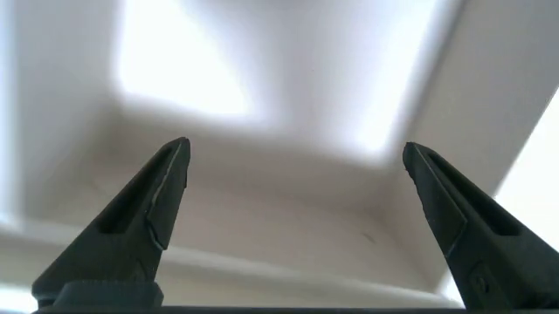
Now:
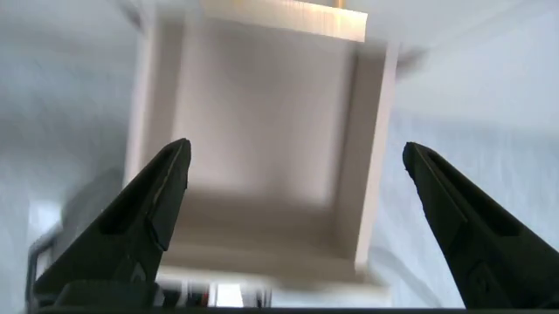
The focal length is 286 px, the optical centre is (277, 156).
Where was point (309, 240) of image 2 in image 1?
[340, 210]
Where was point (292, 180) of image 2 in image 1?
[328, 113]
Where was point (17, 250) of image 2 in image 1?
out of view
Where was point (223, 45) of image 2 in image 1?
out of view
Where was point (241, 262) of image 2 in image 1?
[231, 262]
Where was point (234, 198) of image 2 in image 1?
[227, 133]
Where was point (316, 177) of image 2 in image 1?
[369, 113]
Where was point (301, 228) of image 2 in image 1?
[330, 190]
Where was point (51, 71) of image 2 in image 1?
out of view
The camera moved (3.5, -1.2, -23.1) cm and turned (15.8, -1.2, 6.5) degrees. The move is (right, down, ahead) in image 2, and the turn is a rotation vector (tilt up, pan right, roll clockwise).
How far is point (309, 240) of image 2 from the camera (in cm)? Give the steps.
Match in image 1: (340, 210)
Lens distortion: small
With the camera's turn undone = (340, 210) rotated by (-15.8, 1.2, -6.5) degrees = (364, 290)
Disparity in x = 364 − 309 = 55 px
Pixels from centre = 364 − 277 = 87 px
Depth = (focal length × move right − pixels from centre × move ahead) / disparity = (286 × 3.5 − 87 × (-23.1)) / 55 = (1001 − (-2009.7)) / 55 = 3010.7 / 55 = 54.7 cm
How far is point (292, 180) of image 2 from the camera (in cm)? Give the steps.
Match in image 1: (328, 113)
Lens distortion: small
With the camera's turn undone = (328, 113) rotated by (-15.8, 1.2, -6.5) degrees = (333, 186)
Disparity in x = 333 − 292 = 41 px
Pixels from centre = 333 − 277 = 56 px
Depth = (focal length × move right − pixels from centre × move ahead) / disparity = (286 × 3.5 − 56 × (-23.1)) / 41 = (1001 − (-1293.6)) / 41 = 2294.6 / 41 = 56.0 cm
